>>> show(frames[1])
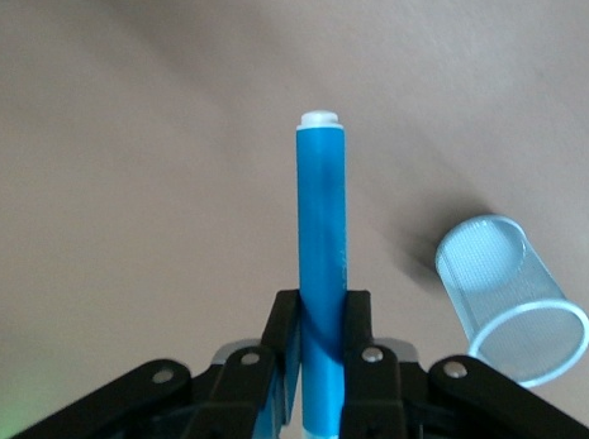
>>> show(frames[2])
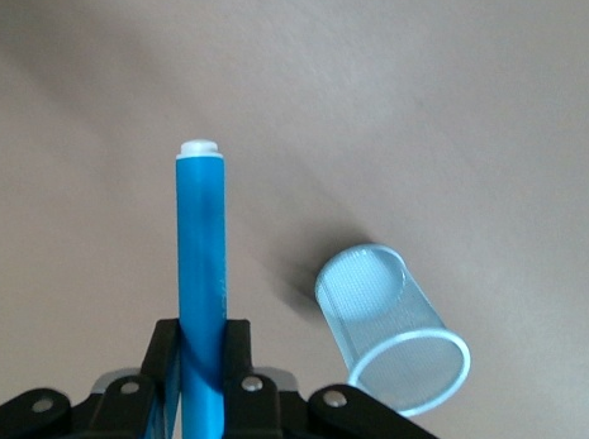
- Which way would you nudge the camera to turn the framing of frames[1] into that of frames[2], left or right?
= right
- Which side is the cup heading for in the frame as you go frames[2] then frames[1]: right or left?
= right
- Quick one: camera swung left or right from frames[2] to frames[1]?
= left
